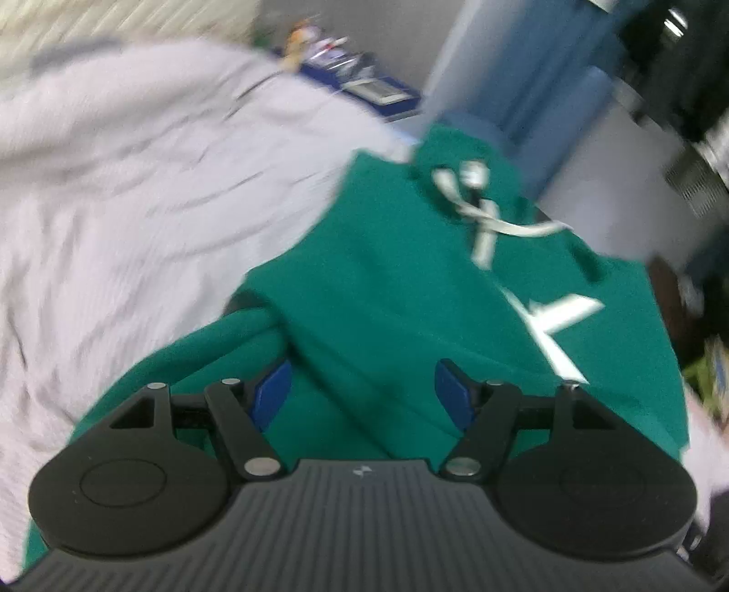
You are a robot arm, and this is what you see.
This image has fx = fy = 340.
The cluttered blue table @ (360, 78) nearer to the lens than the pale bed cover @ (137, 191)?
No.
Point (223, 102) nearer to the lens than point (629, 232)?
Yes.
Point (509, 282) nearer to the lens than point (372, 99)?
Yes.
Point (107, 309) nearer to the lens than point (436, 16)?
Yes.
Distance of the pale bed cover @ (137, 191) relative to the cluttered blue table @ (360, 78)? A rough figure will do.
Approximately 34 inches.
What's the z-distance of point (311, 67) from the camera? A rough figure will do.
Approximately 33 inches.
